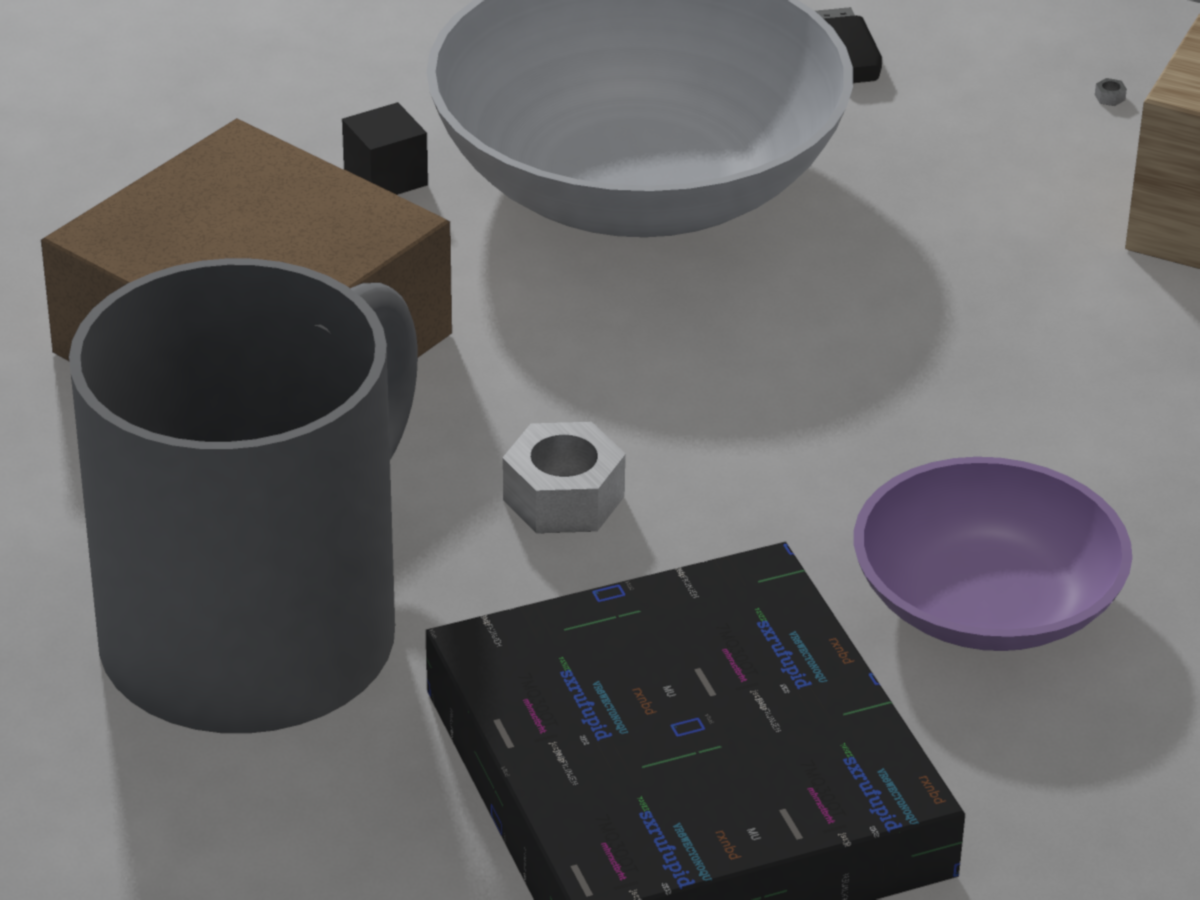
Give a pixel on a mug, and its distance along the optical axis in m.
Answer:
(246, 529), 0.961 m

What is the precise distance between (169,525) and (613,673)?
0.425 feet

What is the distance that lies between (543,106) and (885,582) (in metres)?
0.27

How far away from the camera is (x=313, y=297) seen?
3.305ft

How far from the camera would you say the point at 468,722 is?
0.98 metres

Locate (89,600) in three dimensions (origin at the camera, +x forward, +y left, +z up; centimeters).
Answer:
(105.0, 14.9, -4.4)

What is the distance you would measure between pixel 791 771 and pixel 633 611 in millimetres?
77

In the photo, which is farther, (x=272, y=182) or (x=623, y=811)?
(x=272, y=182)

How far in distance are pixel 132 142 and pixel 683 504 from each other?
269 mm

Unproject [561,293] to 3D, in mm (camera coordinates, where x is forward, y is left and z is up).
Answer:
(1172, 13, 51)

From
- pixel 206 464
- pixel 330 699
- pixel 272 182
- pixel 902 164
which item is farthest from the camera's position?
pixel 902 164

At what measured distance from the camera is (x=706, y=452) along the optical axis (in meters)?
1.11

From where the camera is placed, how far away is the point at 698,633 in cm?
100.4

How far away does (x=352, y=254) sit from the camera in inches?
43.67

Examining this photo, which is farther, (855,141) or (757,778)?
(855,141)

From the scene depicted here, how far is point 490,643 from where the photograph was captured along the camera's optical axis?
39.37 inches

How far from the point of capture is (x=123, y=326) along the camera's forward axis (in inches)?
39.43

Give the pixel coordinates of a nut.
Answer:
(1110,91)

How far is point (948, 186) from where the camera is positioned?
122.3 cm
